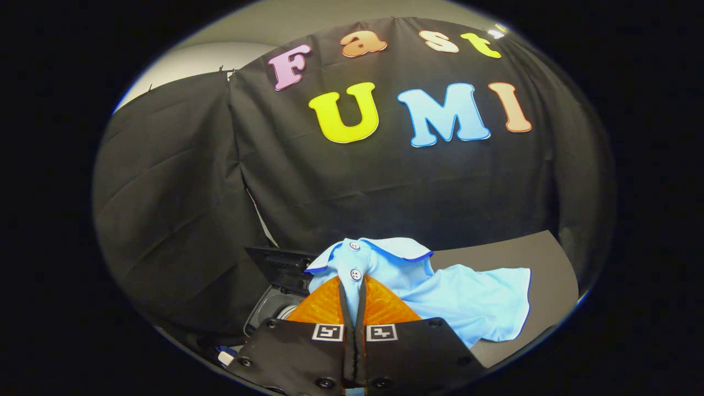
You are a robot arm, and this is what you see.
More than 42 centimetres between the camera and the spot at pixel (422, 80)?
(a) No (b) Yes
b
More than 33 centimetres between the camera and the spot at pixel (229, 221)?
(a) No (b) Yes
b
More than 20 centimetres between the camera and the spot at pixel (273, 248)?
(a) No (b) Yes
b
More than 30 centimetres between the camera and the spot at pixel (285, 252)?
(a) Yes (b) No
a
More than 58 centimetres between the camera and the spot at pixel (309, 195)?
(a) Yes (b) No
a
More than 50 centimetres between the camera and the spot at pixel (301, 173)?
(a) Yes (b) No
a
